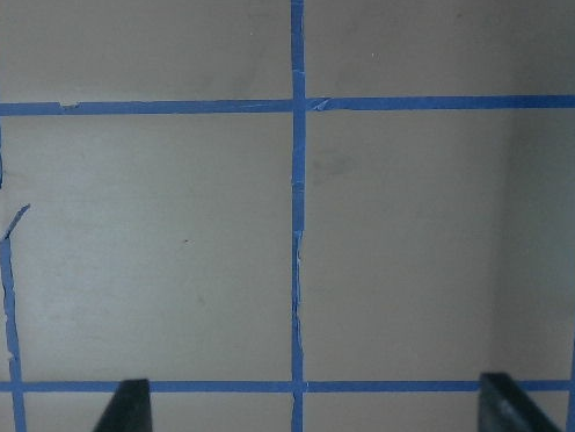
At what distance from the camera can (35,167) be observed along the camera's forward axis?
433mm

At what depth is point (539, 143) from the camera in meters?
0.430

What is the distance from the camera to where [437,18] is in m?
0.408

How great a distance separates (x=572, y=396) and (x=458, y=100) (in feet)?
0.907

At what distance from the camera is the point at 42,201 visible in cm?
43.9

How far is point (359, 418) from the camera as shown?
1.579ft

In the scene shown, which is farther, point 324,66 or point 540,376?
point 540,376

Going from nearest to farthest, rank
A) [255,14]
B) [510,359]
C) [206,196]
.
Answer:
[255,14] → [206,196] → [510,359]

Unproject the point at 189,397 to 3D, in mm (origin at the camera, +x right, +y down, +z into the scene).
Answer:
(-86, 159, 477)

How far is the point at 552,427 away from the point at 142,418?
96 millimetres

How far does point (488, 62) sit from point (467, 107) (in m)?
0.038

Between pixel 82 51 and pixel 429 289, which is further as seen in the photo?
pixel 429 289

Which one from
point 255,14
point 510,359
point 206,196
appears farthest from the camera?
point 510,359

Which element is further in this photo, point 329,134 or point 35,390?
point 35,390

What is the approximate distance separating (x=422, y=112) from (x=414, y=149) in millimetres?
30

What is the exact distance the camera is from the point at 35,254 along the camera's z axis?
1.474 feet

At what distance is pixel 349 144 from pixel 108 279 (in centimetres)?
23.1

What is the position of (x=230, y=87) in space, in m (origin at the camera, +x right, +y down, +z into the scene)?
(-0.046, -0.102, 0.420)

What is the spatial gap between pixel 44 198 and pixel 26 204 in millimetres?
17

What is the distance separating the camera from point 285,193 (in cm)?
43.8

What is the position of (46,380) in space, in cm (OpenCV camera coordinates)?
(-21.2, 14.4, 47.4)

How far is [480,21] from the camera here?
1.342ft

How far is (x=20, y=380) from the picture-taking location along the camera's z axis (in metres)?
0.474
